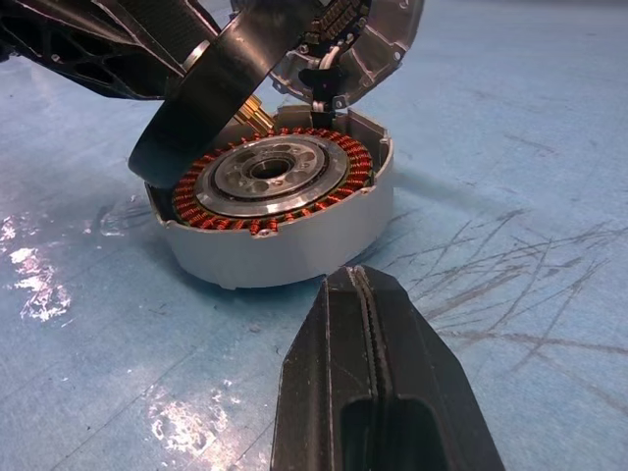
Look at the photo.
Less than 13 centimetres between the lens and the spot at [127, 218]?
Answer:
no
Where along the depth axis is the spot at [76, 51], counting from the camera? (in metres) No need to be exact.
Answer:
0.11 metres
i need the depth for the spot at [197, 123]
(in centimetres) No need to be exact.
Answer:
11 centimetres
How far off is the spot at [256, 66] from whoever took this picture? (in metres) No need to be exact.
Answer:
0.10 metres
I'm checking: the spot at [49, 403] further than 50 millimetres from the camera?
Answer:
yes
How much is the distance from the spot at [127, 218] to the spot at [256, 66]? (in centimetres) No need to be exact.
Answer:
12 centimetres
